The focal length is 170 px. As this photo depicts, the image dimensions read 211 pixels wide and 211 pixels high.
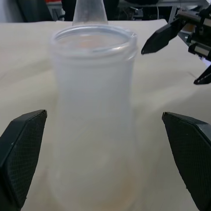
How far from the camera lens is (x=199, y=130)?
0.07 meters

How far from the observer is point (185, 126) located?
81 mm

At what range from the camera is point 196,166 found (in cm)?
7.1

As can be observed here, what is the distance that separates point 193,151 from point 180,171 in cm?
1.6

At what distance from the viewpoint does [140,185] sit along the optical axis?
0.15m

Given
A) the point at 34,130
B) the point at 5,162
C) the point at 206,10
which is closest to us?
the point at 5,162

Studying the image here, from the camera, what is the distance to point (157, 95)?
258mm

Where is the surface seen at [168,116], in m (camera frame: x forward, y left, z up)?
(0.100, -0.036, -0.006)

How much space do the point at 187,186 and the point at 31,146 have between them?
0.07 meters

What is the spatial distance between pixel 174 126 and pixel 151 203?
0.262 ft

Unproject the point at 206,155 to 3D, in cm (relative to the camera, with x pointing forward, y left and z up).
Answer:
(6.7, -3.8, -1.9)

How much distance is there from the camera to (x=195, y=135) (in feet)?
0.24

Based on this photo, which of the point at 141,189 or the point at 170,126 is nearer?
the point at 170,126

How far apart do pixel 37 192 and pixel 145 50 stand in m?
0.20

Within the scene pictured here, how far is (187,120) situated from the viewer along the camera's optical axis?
0.08m

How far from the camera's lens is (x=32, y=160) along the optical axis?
7.4cm

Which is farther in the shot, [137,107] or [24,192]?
[137,107]

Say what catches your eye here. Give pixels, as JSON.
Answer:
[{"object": "funnel", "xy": [93, 37]}, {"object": "bottle", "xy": [93, 166]}]
